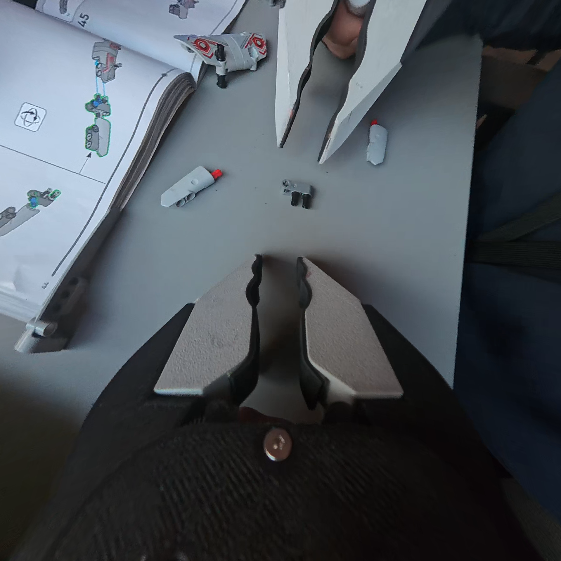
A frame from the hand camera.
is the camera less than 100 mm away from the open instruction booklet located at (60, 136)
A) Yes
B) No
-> B
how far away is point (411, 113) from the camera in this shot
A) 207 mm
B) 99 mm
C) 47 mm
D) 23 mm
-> A
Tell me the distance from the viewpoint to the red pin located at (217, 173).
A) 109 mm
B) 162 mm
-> B
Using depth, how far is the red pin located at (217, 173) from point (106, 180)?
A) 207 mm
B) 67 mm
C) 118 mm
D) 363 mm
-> B
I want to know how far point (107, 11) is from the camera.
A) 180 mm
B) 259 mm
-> A
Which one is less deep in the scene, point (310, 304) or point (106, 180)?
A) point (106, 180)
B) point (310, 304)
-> B
